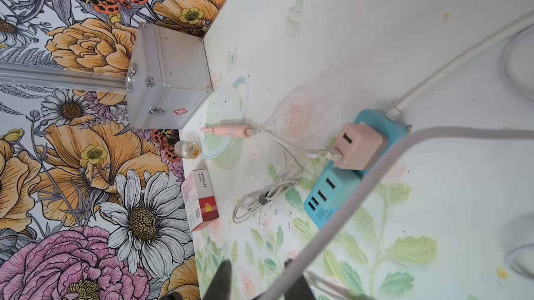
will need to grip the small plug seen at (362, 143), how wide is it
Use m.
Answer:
about 0.050 m
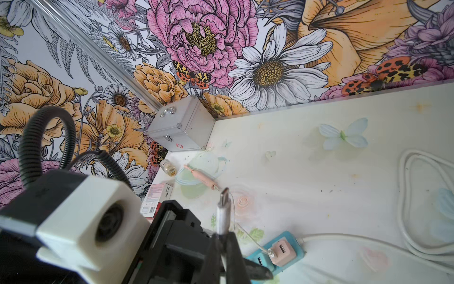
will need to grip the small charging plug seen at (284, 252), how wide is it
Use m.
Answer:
about 0.045 m
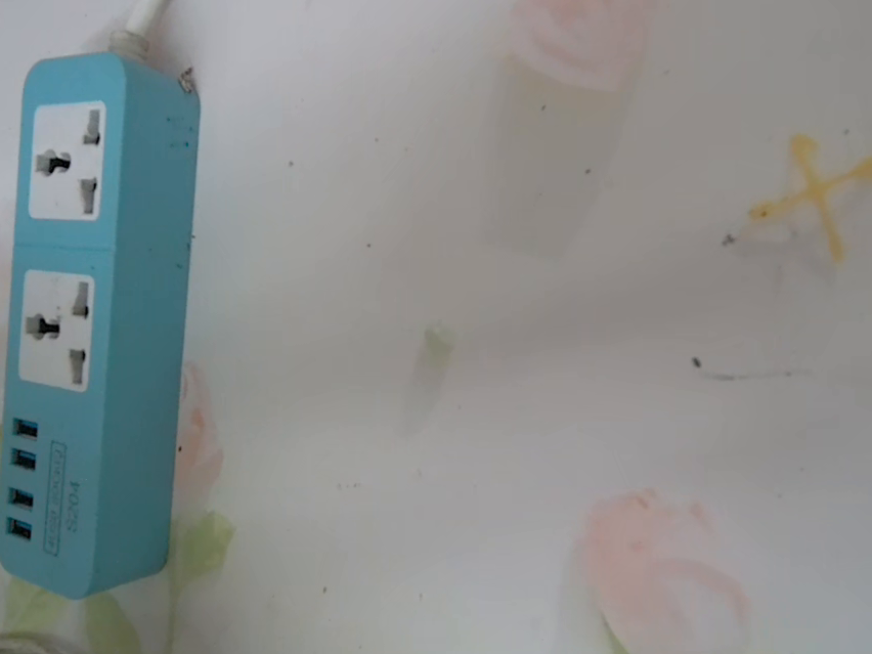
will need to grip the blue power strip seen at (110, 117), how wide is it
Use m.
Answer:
about 0.056 m
